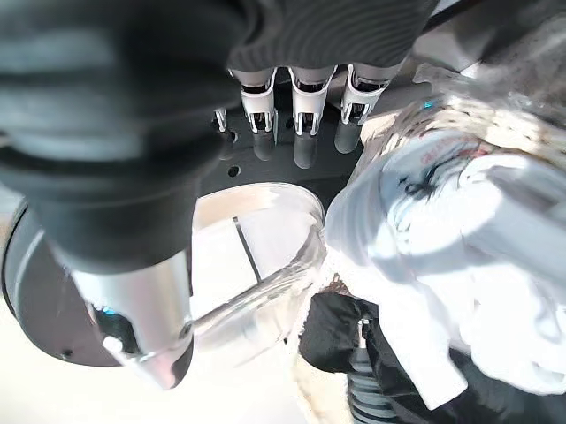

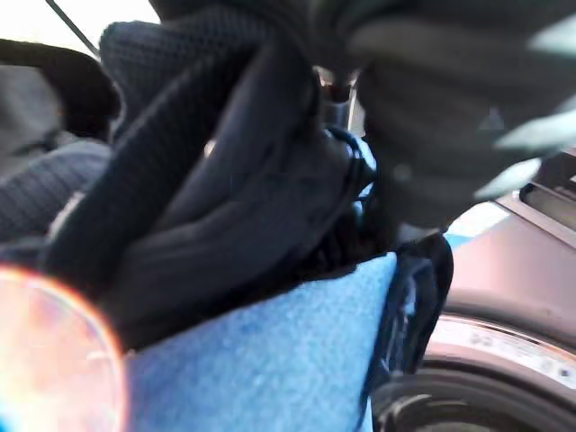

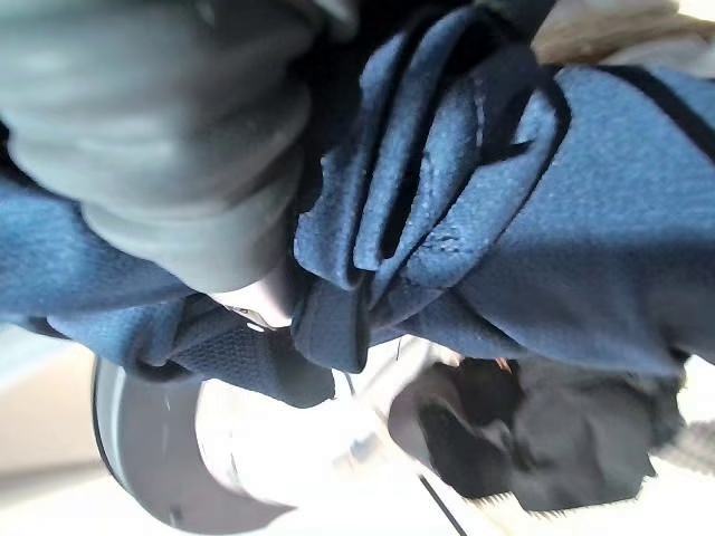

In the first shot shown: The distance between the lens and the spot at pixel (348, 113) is 15.2 cm.
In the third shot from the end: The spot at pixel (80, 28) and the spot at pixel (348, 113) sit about 13.7 cm from each other.
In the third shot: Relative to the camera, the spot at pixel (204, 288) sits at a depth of 7.1 cm.
